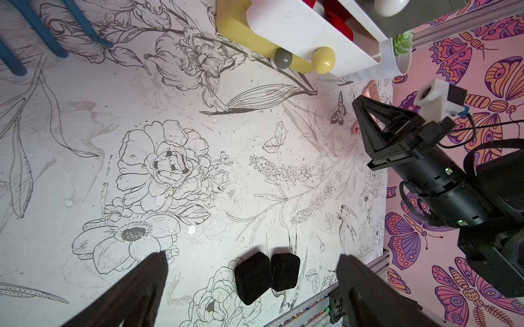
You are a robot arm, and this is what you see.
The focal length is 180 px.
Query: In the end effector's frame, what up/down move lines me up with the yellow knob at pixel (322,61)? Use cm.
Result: Shift 8.7 centimetres up.
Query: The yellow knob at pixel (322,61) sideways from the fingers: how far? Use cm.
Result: Best guess: 8.9 centimetres to the right.
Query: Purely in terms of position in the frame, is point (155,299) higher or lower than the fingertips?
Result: Point (155,299) is lower in the frame.
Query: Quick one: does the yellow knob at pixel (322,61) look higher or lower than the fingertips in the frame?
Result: The yellow knob at pixel (322,61) is higher in the frame.
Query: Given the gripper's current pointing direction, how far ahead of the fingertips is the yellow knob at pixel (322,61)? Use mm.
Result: 200 millimetres more.
